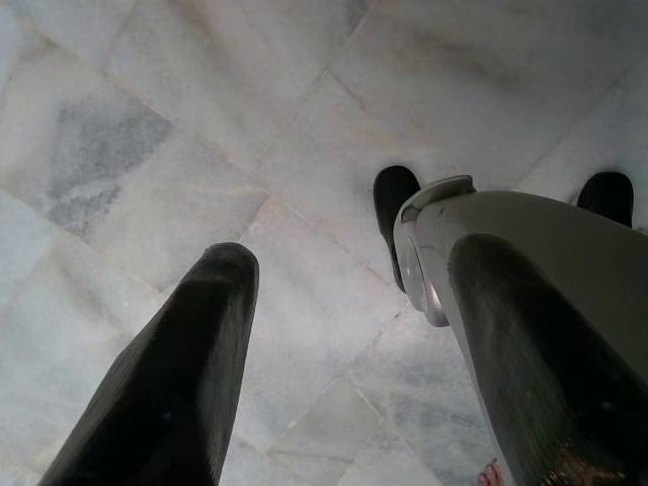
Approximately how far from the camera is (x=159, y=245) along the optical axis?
0.64 meters

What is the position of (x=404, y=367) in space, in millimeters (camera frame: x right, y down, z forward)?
(122, 196, 647)

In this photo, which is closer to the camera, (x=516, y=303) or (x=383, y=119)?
(x=516, y=303)

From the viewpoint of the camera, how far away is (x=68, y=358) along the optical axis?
0.70m

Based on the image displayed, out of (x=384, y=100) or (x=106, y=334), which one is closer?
(x=384, y=100)

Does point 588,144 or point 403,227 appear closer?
point 403,227

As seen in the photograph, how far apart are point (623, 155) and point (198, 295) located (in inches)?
26.25

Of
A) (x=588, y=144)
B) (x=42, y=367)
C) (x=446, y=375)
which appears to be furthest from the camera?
(x=42, y=367)

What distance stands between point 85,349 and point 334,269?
442 mm

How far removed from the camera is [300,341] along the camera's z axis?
2.145 ft

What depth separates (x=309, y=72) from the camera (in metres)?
0.58

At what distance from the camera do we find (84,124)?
617mm

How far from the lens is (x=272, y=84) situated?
58.3 centimetres

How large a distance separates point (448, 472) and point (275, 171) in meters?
0.56

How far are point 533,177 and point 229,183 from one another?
0.44 meters

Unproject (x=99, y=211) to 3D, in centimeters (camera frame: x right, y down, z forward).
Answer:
(-35.2, -4.7, 64.3)

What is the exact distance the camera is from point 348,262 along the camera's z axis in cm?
62.5

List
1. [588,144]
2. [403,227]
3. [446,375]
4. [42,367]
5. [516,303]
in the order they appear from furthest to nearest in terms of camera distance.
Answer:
1. [42,367]
2. [446,375]
3. [588,144]
4. [403,227]
5. [516,303]

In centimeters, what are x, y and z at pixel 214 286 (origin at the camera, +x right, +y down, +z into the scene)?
(-2.1, 0.8, 7.6)

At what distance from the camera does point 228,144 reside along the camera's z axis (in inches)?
23.81

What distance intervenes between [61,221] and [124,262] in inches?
4.63

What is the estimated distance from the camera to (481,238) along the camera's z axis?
99 millimetres

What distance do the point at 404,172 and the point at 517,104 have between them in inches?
6.95
